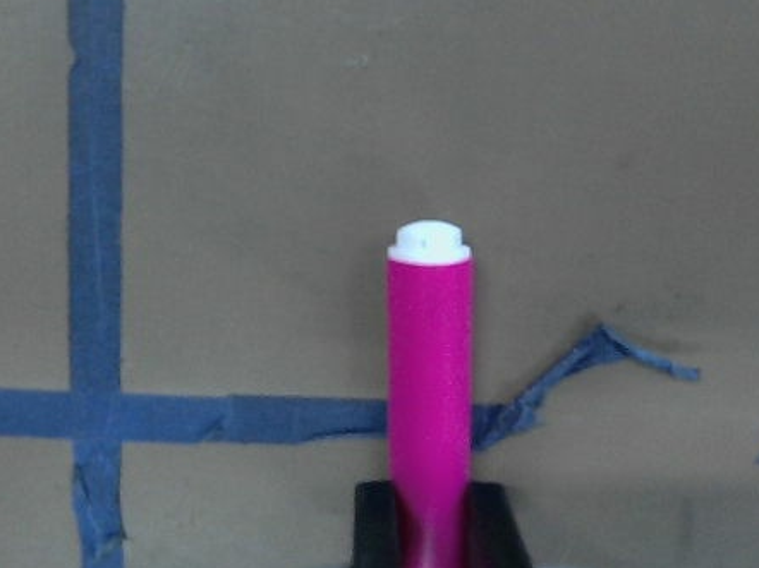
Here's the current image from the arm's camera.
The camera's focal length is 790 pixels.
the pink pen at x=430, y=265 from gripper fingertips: 2 in.
